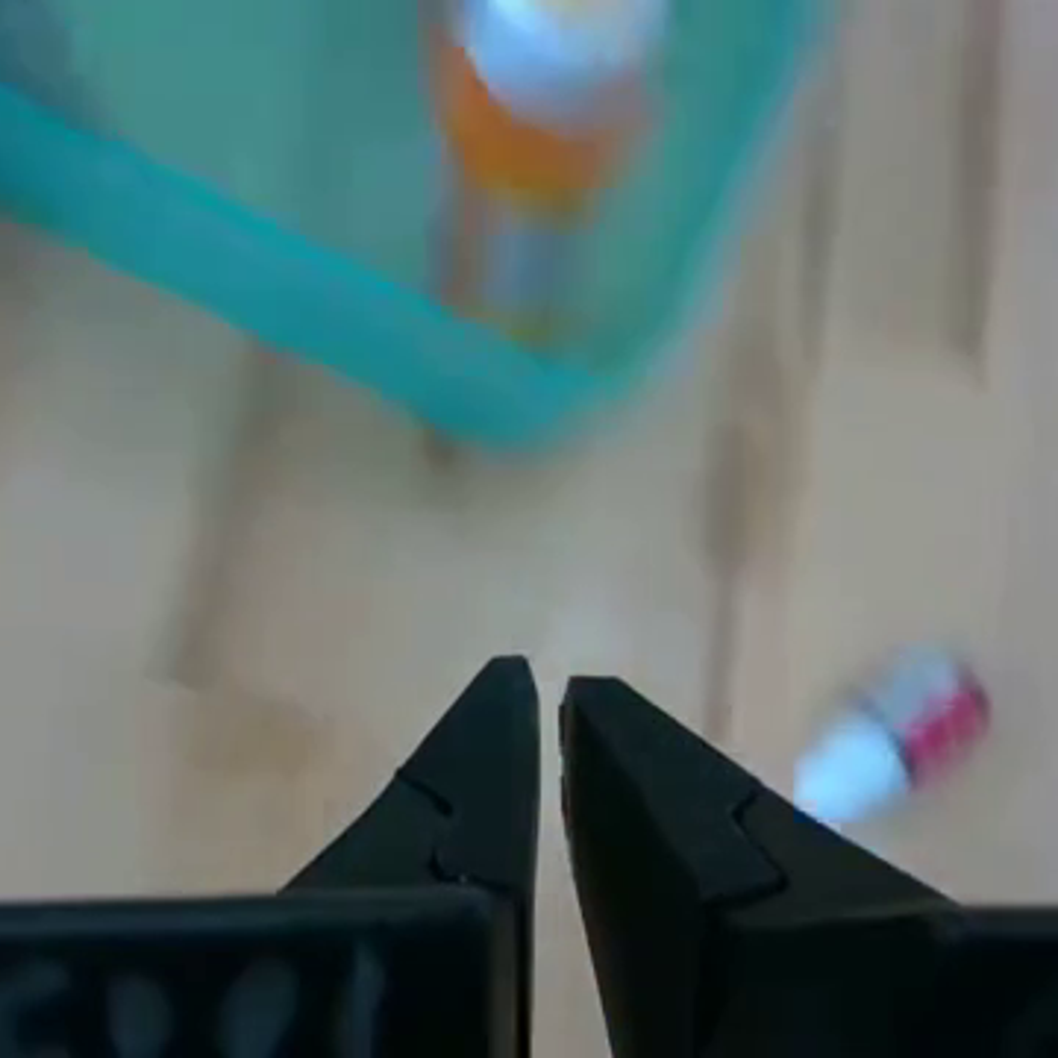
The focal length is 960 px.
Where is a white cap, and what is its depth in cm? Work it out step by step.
Pixel: (853, 774)
Endpoints: (817, 743), (881, 807)
Size in pixels = √((881 − 817)² + (807 − 743)²) = 91 px
Physical size ≈ 1.7 cm
Depth = focal length × physical size / size in pixels = 960 × 1.7 / 91 = 17.9 cm
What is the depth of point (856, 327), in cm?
23.2
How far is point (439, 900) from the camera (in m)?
0.037
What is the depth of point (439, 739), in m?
0.084
